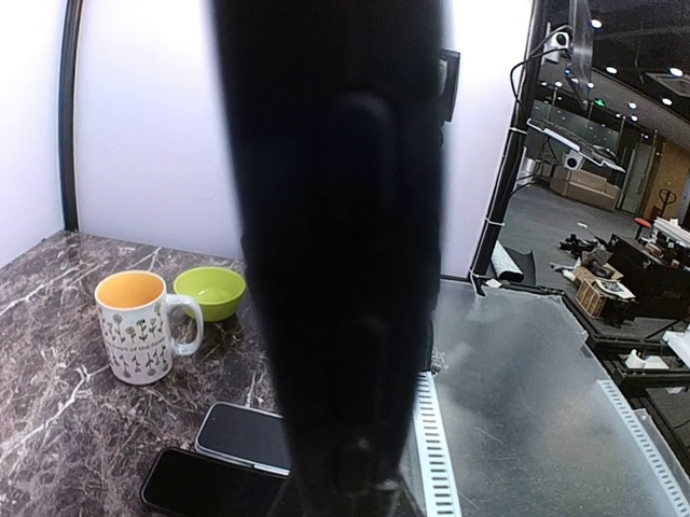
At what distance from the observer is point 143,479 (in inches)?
11.37

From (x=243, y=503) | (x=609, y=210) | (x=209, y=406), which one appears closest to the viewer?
(x=243, y=503)

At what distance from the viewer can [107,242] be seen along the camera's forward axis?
716mm

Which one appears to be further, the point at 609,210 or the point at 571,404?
the point at 609,210

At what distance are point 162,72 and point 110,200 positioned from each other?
0.340 m

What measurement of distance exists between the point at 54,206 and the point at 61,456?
700 mm

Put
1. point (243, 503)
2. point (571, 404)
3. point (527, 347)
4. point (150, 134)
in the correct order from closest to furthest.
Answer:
point (243, 503)
point (571, 404)
point (527, 347)
point (150, 134)

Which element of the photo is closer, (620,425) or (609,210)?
(620,425)

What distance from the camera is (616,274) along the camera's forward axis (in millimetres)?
2787

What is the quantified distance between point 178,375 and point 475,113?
0.698 m

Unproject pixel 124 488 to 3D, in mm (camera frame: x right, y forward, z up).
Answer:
(-206, 272, -223)

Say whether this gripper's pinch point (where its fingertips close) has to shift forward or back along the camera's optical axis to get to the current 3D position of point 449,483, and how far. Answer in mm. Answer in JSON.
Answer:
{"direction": "forward", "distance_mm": 250}

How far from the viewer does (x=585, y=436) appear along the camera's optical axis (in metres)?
0.405

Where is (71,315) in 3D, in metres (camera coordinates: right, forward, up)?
(-0.421, 0.482, -0.088)

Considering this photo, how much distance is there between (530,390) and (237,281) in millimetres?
496

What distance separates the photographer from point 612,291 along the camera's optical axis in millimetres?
2493

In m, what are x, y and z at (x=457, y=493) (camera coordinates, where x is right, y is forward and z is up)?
(0.131, 0.329, -0.252)

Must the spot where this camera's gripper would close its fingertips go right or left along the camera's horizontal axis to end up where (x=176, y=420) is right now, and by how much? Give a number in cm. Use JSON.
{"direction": "left", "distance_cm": 18.4}

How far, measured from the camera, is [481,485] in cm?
33.9

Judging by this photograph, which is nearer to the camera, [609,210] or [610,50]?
[610,50]

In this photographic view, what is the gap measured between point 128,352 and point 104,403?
7.7cm

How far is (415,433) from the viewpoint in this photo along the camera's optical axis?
1.329 feet

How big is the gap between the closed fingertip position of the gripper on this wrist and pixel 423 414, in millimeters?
388

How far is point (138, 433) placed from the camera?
336 millimetres

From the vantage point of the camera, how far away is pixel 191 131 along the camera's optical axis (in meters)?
0.717

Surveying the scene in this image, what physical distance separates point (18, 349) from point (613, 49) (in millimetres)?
6110

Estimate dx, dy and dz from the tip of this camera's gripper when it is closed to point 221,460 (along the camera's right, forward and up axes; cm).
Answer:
(-11.7, 23.1, -14.8)
